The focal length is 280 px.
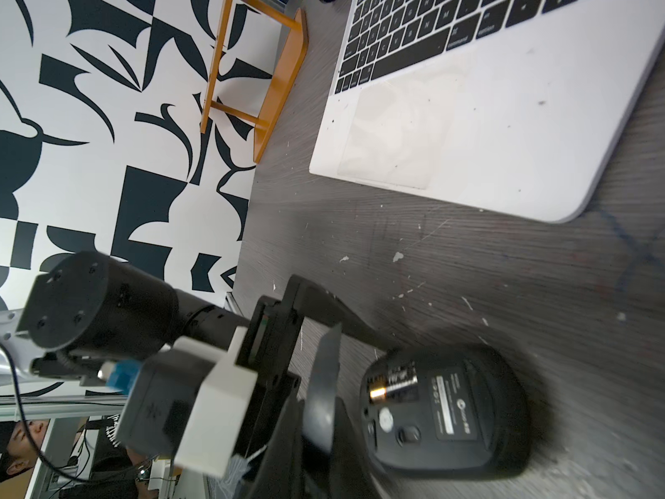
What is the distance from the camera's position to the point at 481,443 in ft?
0.398

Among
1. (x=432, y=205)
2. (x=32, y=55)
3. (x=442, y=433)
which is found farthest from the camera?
(x=32, y=55)

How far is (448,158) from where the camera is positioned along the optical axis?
18.4cm

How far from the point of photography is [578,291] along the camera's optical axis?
12.2cm

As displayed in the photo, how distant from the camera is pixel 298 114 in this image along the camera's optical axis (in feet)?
1.591

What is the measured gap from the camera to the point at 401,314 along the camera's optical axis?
8.07 inches

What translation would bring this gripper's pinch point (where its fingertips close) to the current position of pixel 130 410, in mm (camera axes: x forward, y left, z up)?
(6, 72, -5)

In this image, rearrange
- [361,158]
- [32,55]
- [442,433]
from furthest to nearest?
[32,55] > [361,158] > [442,433]

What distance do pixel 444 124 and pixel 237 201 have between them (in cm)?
66.3

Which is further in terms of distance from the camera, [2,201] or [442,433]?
[2,201]

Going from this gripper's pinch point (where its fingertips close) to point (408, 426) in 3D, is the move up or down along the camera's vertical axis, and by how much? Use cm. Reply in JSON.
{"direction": "down", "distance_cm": 3.3}

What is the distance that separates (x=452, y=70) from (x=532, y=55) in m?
0.054

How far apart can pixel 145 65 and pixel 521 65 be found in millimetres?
777

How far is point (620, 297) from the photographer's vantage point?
0.365 feet

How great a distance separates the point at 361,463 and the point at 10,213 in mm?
840

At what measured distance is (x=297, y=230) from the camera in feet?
1.325

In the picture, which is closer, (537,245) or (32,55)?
(537,245)

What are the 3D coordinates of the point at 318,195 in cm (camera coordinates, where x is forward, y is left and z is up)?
(35.7, 1.9, 6.4)

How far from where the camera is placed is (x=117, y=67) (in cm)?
60.5

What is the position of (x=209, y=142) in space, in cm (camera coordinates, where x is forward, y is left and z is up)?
(71.1, 32.1, 25.8)

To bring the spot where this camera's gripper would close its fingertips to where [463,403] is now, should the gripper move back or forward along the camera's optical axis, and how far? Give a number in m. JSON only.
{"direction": "forward", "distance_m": 0.036}

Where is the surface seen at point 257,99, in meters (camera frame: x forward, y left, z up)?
(0.748, 0.206, 0.377)

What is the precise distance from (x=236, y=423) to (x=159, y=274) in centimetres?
71.6

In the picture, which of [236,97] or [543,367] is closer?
[543,367]

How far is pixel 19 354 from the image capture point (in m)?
0.211

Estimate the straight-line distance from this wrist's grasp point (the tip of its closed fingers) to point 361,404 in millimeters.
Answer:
85

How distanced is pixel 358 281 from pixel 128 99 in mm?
705
